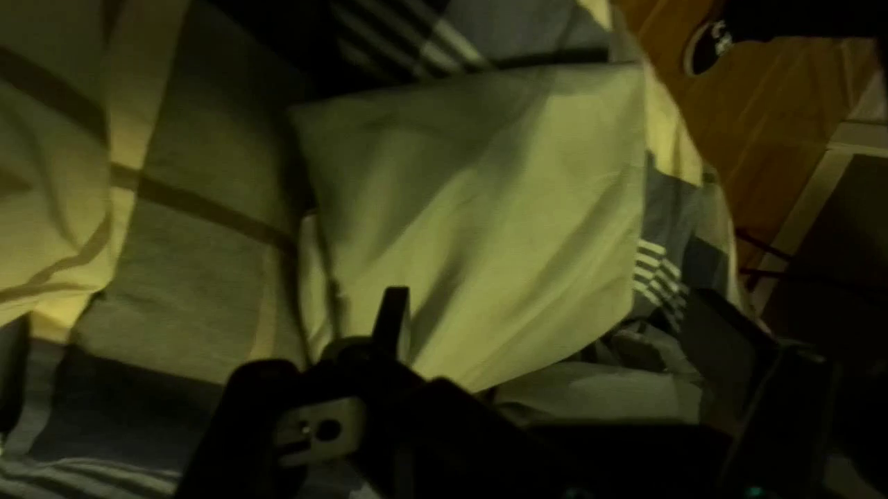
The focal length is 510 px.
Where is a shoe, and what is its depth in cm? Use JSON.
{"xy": [710, 42], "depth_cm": 143.2}
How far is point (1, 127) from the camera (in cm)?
13.9
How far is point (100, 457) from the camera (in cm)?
21.0
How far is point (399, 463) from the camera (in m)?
0.097
